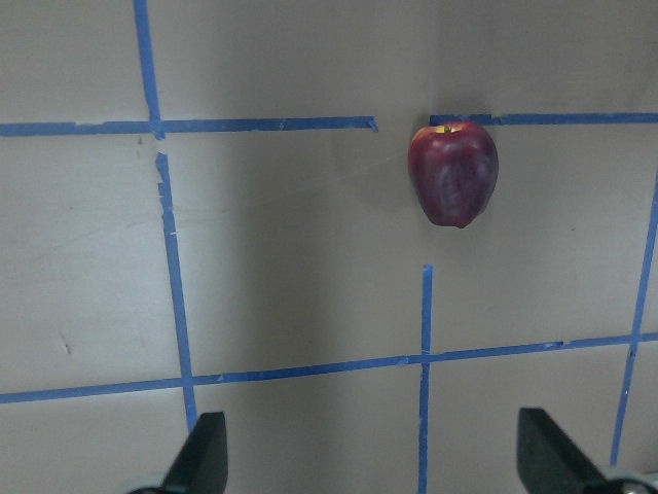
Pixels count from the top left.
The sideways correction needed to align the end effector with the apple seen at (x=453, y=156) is 8.3 cm to the right.
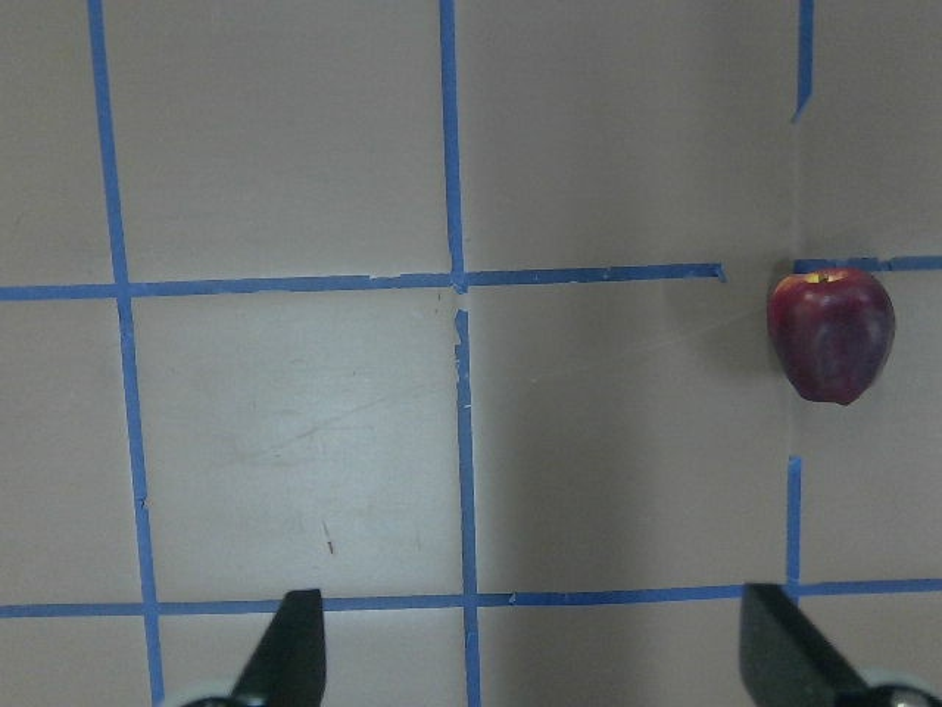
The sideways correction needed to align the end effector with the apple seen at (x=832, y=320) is 20.5 cm to the right.
